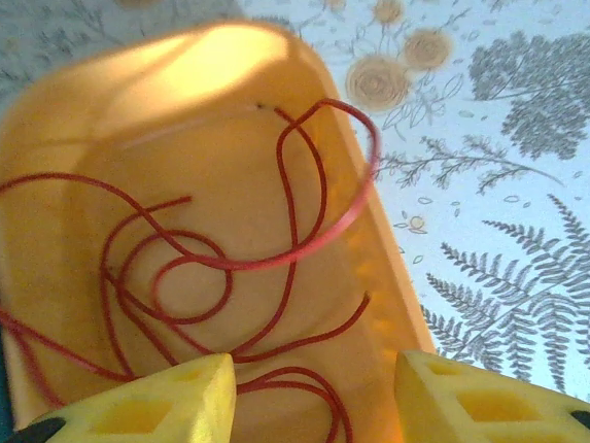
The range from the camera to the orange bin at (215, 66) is 21.5 centimeters.
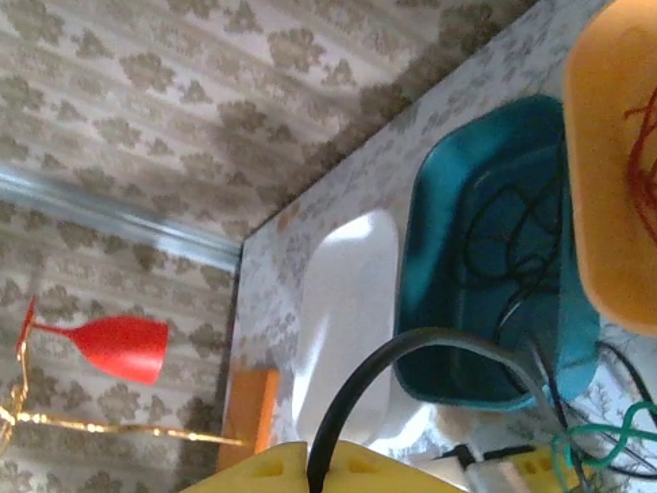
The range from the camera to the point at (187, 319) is 97.7 centimeters.
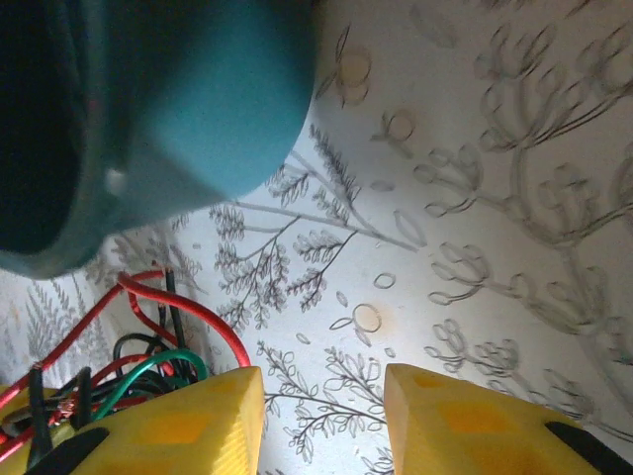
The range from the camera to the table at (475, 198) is 8.9 centimeters.
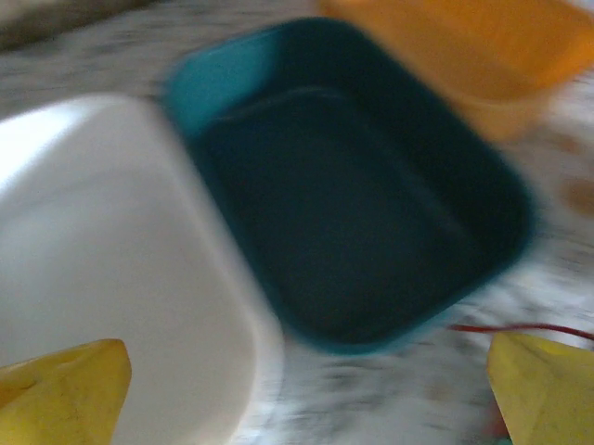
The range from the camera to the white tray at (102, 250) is 25.2 centimeters.
